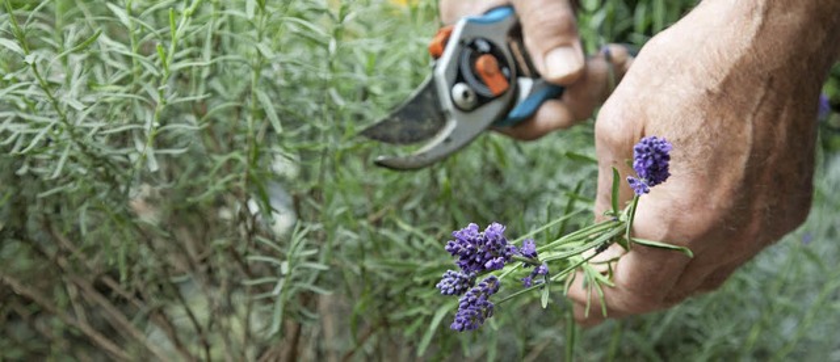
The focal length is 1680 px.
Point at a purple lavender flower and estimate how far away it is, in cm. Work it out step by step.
Pixel: (481, 248)
Edges: (446, 248), (515, 248)
Size in pixels = 515 - 446 = 69 px
Real size ≈ 2.9 cm
Distance = focal length · real size / size in pixels = 1680 · 2.9 / 69 = 70.6 cm
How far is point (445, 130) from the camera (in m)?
0.956
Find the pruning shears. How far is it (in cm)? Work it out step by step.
Pixel: (465, 91)
Edges: (378, 164), (523, 43)
Size in pixels = √((523 - 378)² + (164 - 43)²) = 189 px
Real size ≈ 10.7 cm
Distance = focal length · real size / size in pixels = 1680 · 10.7 / 189 = 95.1 cm
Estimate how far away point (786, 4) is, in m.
0.821
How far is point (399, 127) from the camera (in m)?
0.950
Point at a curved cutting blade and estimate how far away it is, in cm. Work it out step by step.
Pixel: (411, 118)
Edges: (376, 139), (439, 101)
Size in pixels = √((439 - 376)² + (139 - 101)²) = 74 px
Real size ≈ 4.2 cm
Distance = focal length · real size / size in pixels = 1680 · 4.2 / 74 = 95.4 cm
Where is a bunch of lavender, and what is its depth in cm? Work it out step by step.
Pixel: (553, 255)
Edges: (445, 294), (668, 176)
Size in pixels = √((668 - 445)² + (294 - 176)²) = 252 px
Real size ≈ 10.8 cm
Distance = focal length · real size / size in pixels = 1680 · 10.8 / 252 = 72.0 cm
